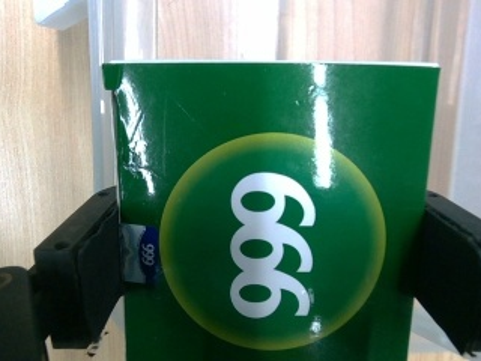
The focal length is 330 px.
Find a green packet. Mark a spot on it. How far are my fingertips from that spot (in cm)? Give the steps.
Where the fingertips would meet: pixel (258, 199), depth ≈ 11.2 cm
Green packet: pixel (274, 151), depth ≈ 7.4 cm
Ahead = object depth - fingertip depth = 7.4 - 11.2 = -3.8 cm
Right of the fingertips ≈ 0.1 cm
Down from the fingertips ≈ -1.3 cm
Distance = √(ahead² + right² + down²) = √((-3.8)² + 0.1² + (-1.3)²) = 4.0 cm
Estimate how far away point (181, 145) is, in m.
0.075
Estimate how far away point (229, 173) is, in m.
0.075
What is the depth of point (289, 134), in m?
0.073
